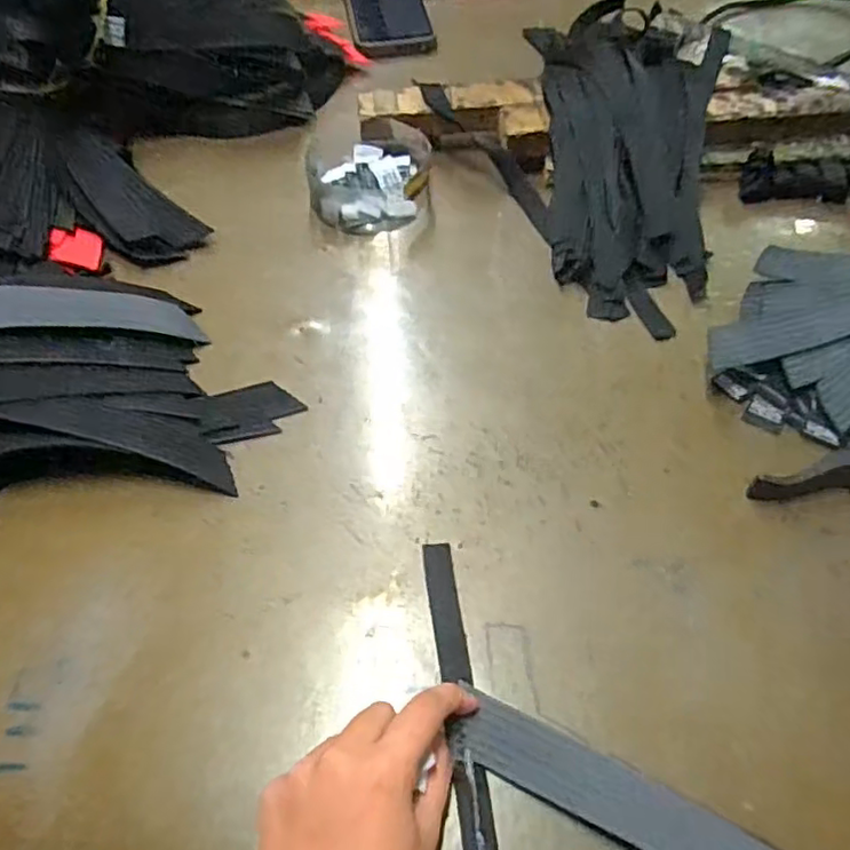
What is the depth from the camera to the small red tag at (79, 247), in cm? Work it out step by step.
Edges: (47, 251), (104, 251)
Physical span across the line of sight ≈ 4.4 cm
Span in the image = 104 - 47 = 57 px
Focal length ≈ 710 px
Distance from the camera = focal length * physical span / span in the image = 710 * 4.4 / 57 = 54.8 cm
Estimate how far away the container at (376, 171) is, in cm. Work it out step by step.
Edges: (305, 168), (430, 168)
Physical span across the line of sight ≈ 10.2 cm
Span in the image = 430 - 305 = 125 px
Distance from the camera = focal length * physical span / span in the image = 710 * 10.2 / 125 = 57.9 cm
